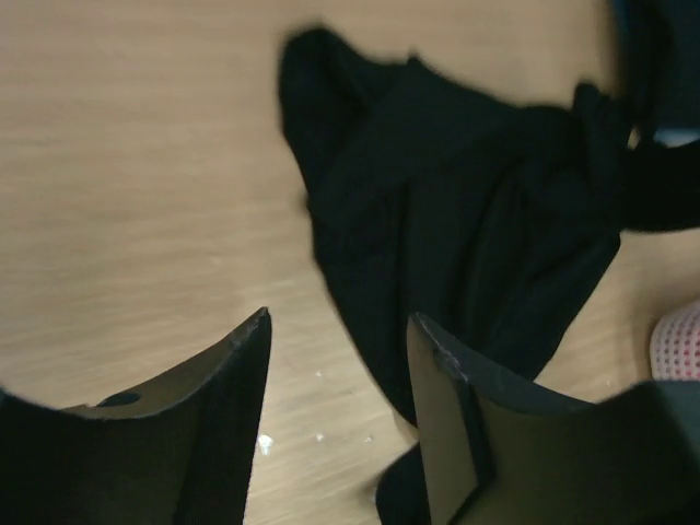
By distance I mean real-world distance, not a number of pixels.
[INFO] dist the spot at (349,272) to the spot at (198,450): 34 cm
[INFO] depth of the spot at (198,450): 7 cm
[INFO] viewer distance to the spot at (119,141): 35 cm
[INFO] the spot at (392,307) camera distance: 41 cm
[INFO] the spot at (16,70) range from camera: 33 cm
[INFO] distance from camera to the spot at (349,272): 40 cm
